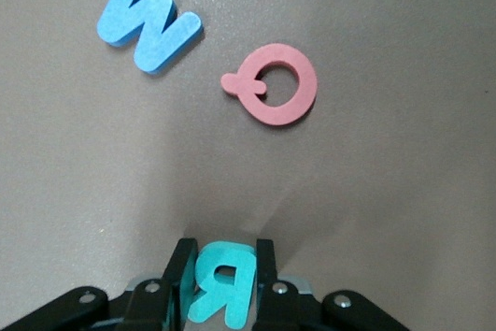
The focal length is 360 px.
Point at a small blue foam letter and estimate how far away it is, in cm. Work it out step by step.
Location: (222, 290)
Edges: (218, 311), (229, 242)
Size in pixels = sqrt((229 - 218)**2 + (311 - 242)**2) = 70 px
Actual size ~ 2.9 cm
Depth = focal length * actual size / size in pixels = 360 * 2.9 / 70 = 14.9 cm
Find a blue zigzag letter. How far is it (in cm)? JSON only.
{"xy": [131, 14], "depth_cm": 14.6}
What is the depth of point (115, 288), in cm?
15.9
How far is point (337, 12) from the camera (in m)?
0.151
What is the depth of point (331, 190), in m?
0.155
